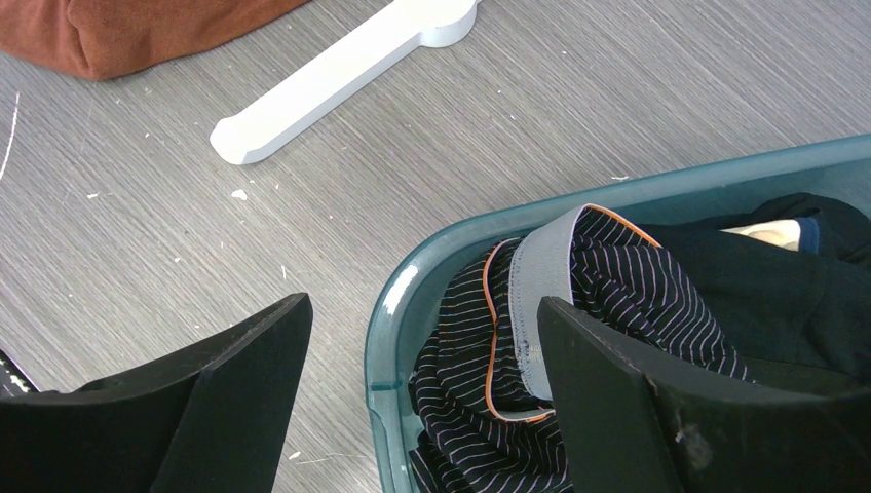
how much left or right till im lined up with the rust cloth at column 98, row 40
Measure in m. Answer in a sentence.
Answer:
The off-center distance of the rust cloth at column 98, row 40 from the gripper centerline is 0.215 m left.
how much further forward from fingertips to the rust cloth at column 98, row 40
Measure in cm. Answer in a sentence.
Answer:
Only counting the approach direction, the rust cloth at column 98, row 40 is forward of the fingertip plane by 21.1 cm.
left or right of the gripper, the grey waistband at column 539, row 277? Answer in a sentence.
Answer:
Relative to the end effector, the grey waistband at column 539, row 277 falls on the right.
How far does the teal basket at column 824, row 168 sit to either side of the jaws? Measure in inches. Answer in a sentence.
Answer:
Measured sideways from the fingers, the position of the teal basket at column 824, row 168 is 8.5 in right.
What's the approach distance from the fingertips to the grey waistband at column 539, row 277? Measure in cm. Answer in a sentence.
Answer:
To be level with the grey waistband at column 539, row 277, the gripper must still advance 3.6 cm.
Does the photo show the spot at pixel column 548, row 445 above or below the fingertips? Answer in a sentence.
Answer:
The spot at pixel column 548, row 445 appears below the fingertips in the photo.
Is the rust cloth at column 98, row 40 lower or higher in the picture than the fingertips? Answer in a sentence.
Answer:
In the picture, the rust cloth at column 98, row 40 appears higher than the fingertips.
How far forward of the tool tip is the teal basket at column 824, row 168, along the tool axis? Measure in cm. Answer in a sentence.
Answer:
Depth-wise, along the approach, the teal basket at column 824, row 168 lies in front of the fingers by 10.4 cm.
